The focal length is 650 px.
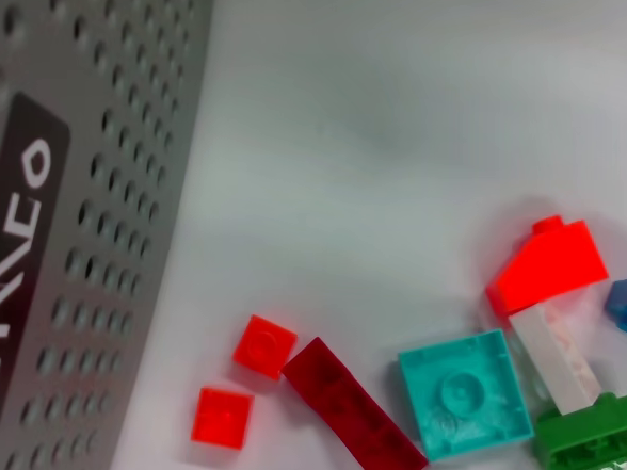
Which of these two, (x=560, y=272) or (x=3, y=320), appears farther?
(x=560, y=272)

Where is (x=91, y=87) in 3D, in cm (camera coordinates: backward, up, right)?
(-12.8, 2.9, -4.4)

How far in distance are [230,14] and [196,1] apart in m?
0.035

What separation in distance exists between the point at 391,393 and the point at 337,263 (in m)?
0.044

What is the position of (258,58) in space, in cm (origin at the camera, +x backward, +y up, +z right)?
(-22.3, 6.1, -1.9)

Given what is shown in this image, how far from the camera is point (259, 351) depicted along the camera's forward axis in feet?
0.649

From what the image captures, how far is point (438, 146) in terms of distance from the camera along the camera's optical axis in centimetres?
21.6

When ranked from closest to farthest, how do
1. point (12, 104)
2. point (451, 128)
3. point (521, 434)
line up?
point (12, 104)
point (521, 434)
point (451, 128)

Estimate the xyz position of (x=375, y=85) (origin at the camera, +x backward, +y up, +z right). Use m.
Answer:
(-0.221, 0.051, 0.021)

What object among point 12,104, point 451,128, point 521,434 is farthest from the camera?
point 451,128

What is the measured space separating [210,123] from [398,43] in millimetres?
69

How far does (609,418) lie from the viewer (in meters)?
0.185

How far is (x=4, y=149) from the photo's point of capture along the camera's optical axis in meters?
0.102

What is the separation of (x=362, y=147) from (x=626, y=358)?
0.344 feet

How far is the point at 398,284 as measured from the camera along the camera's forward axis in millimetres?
208

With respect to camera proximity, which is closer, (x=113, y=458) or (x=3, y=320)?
(x=3, y=320)

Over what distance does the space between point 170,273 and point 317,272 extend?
4.8 centimetres

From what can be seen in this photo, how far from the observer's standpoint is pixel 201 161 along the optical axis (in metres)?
0.217

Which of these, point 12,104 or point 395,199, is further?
point 395,199

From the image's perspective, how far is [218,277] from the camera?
210 millimetres

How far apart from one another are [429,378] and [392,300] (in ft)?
0.089

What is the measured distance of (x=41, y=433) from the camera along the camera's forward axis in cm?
13.5

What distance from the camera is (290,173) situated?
0.708ft
